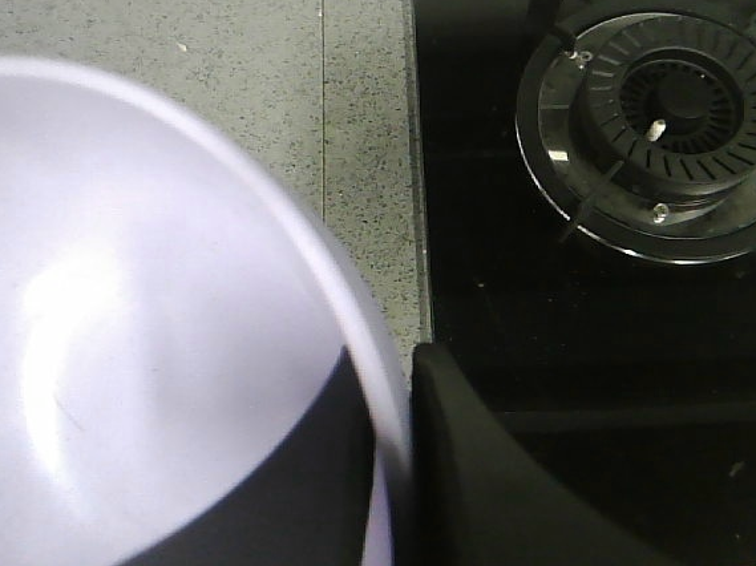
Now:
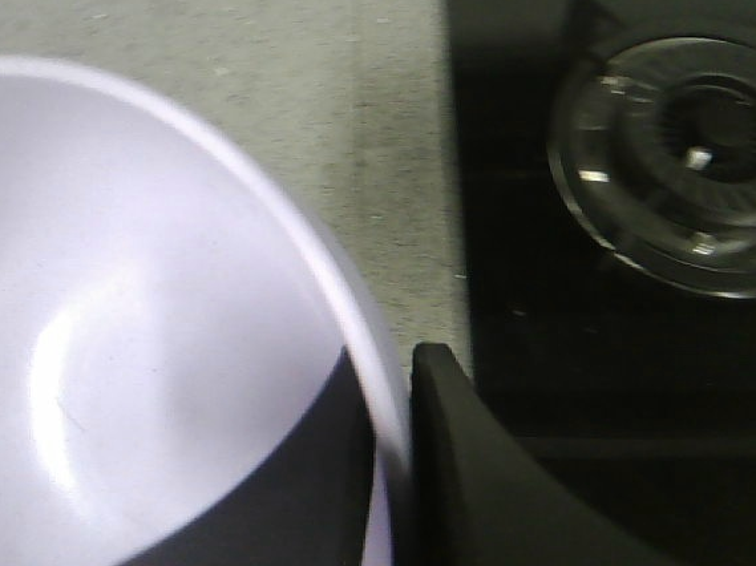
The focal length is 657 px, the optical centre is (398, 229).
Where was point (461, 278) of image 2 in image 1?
[424, 252]
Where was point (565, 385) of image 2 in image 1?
[528, 356]
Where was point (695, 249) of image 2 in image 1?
[653, 219]
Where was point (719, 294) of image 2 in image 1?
[674, 261]
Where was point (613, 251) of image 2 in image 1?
[574, 224]
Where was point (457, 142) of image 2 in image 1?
[423, 118]
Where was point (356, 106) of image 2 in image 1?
[321, 83]
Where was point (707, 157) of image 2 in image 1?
[667, 129]
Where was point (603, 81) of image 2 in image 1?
[570, 56]
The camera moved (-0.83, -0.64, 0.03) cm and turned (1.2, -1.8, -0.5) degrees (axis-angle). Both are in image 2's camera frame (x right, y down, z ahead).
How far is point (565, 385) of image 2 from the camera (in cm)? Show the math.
Same point in image 1: (528, 356)
Lens distortion: small
Corrected for the turn = (528, 356) rotated by (-1.2, 1.8, 0.5) degrees = (549, 372)
Disparity in x = 549 - 565 = -16 px
Pixels from centre = 549 - 398 = 151 px
Depth = (focal length * move right - pixels from centre * move ahead) / disparity = (657 * (-0.83) - 151 * 0.03) / (-16) = (-545.31 - 4.53) / (-16) = -549.84 / (-16) = 34.4 cm
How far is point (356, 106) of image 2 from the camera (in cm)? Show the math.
Same point in image 1: (321, 83)
Lens distortion: small
Corrected for the turn = (321, 83) rotated by (-1.2, 1.8, 0.5) degrees = (343, 97)
Disparity in x = 343 - 356 = -13 px
Pixels from centre = 343 - 398 = -55 px
Depth = (focal length * move right - pixels from centre * move ahead) / disparity = (657 * (-0.83) - (-55) * 0.03) / (-13) = (-545.31 - (-1.65)) / (-13) = -543.66 / (-13) = 41.8 cm
